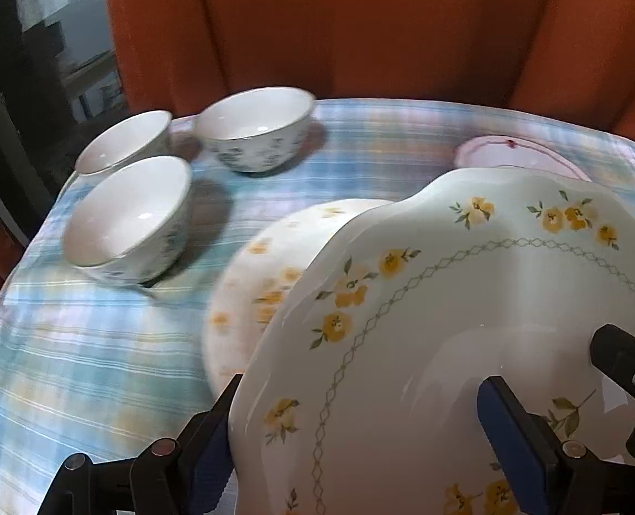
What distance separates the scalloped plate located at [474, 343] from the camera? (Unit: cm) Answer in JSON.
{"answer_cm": 11.7}
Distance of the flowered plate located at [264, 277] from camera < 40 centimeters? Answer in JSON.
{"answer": true}
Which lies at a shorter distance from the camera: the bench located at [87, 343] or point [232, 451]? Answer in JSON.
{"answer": "point [232, 451]"}
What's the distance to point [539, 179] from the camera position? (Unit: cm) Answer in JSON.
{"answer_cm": 11.0}
